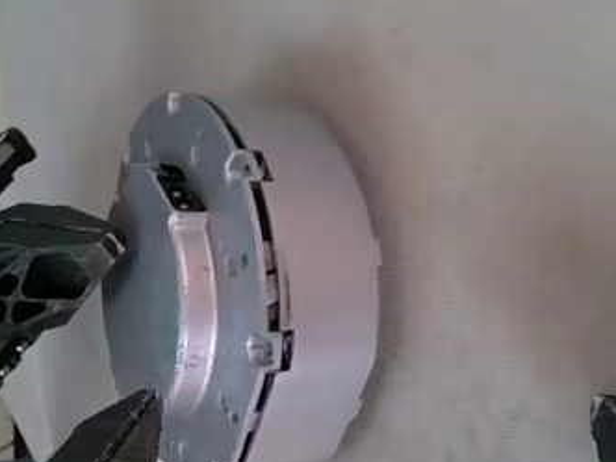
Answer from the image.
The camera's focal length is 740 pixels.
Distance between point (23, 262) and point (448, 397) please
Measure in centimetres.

9.2

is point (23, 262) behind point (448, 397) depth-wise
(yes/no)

Yes

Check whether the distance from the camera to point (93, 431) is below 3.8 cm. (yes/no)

No

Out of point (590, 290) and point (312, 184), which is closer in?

point (590, 290)

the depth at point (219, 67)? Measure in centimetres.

19.8

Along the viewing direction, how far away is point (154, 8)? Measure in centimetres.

23.1

